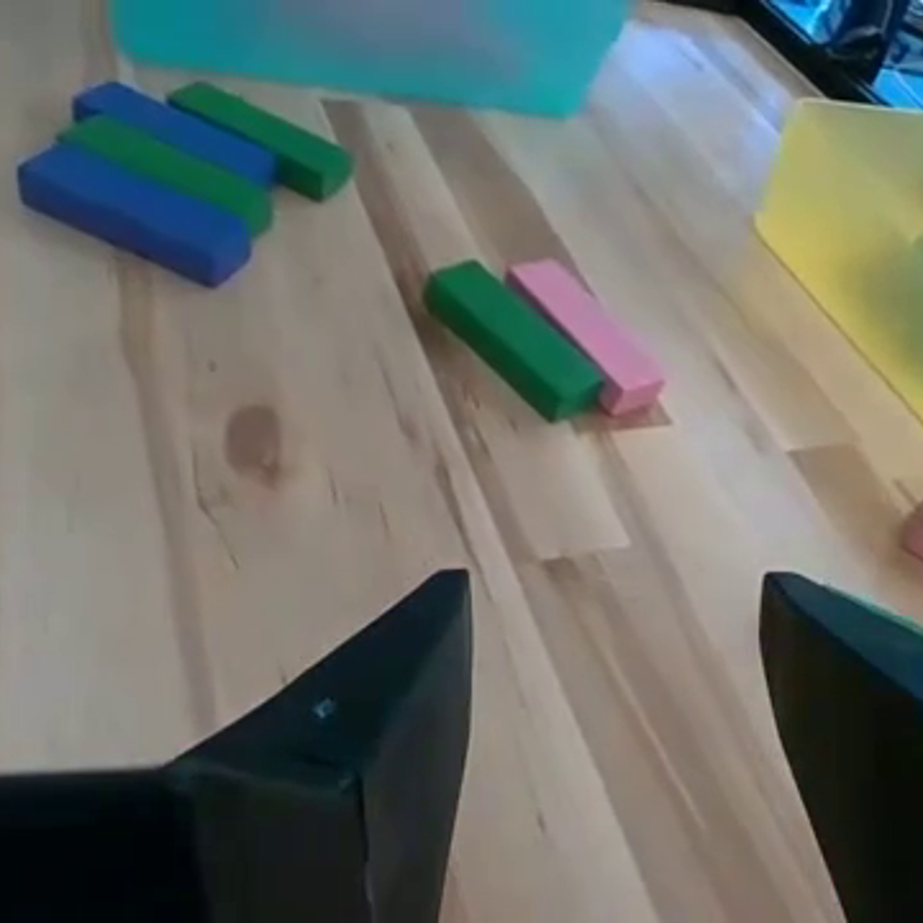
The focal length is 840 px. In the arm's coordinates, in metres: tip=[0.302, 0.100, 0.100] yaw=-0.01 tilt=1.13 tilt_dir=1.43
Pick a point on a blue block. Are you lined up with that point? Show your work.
Blue block: pixel (165, 226)
Spot straight below the gripper: (470, 872)
Gap right in the image ~ -0.127 m
Gap up in the image ~ 0.194 m
Image right, in the arm's axes = (cos(yaw), sin(yaw)) = (cos(-0.01), sin(-0.01)) = (1.000, -0.010)
Image up, in the arm's axes = (-sin(yaw), cos(yaw)) = (0.010, 1.000)
Move = gap right * image right + gap up * image up = -0.127 * (1.000, -0.010) + 0.194 * (0.010, 1.000) = (-0.125, 0.195) m
New position = tip + move = (0.302, 0.100) + (-0.125, 0.195) = (0.177, 0.295) m
Distance to move = sqrt((-0.125)**2 + 0.195**2) = 0.232 m
Lined up (within 0.02 m)? 0.232 >= 0.02, so no
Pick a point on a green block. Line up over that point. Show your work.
Green block: pixel (483, 311)
Spot straight below the gripper: (470, 872)
Gap right in the image ~ -0.013 m
Gap up in the image ~ 0.192 m
Image right, in the arm's axes = (cos(yaw), sin(yaw)) = (cos(-0.01), sin(-0.01)) = (1.000, -0.010)
Image up, in the arm's axes = (-sin(yaw), cos(yaw)) = (0.010, 1.000)
Move = gap right * image right + gap up * image up = -0.013 * (1.000, -0.010) + 0.192 * (0.010, 1.000) = (-0.011, 0.192) m
New position = tip + move = (0.302, 0.100) + (-0.011, 0.192) = (0.291, 0.292) m
Distance to move = sqrt((-0.011)**2 + 0.192**2) = 0.192 m
Lined up already (within 0.02 m)? 0.192 >= 0.02, so no
